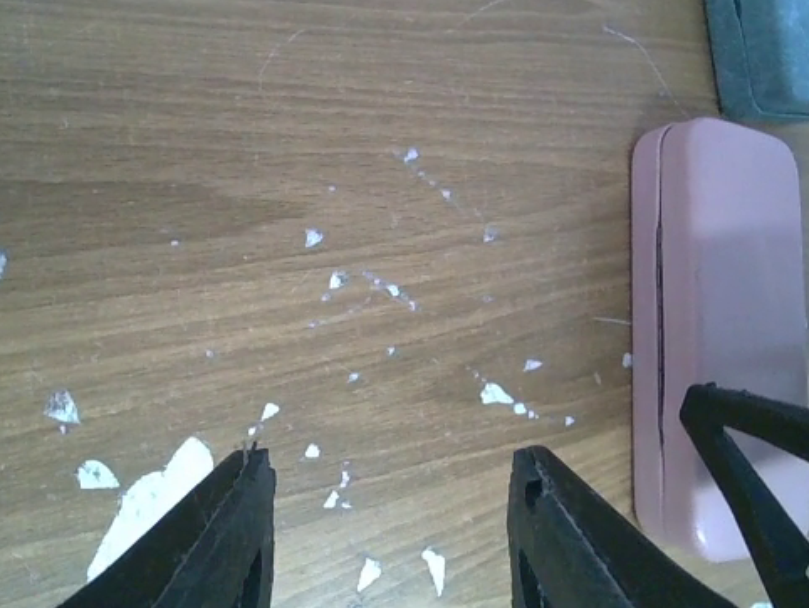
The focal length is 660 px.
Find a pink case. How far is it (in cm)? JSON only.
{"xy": [719, 308], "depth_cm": 23.9}
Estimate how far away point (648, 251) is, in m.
0.255
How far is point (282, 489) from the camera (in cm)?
18.8
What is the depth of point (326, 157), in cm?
20.5
